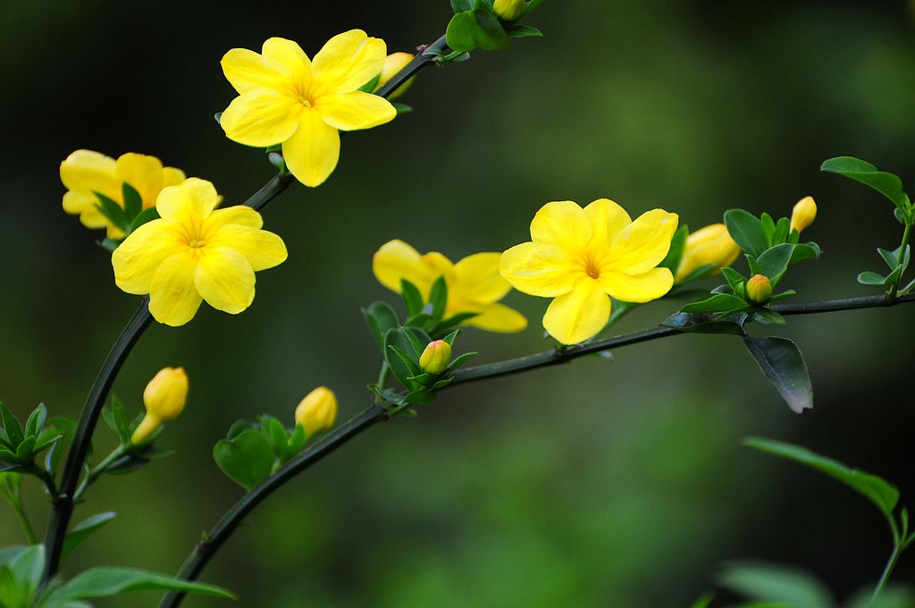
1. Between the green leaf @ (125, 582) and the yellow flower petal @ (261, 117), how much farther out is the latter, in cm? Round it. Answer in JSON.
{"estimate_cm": 5}
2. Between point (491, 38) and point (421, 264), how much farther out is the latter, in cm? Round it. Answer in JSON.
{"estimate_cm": 5}
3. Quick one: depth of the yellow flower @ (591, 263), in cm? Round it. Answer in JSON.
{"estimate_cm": 30}
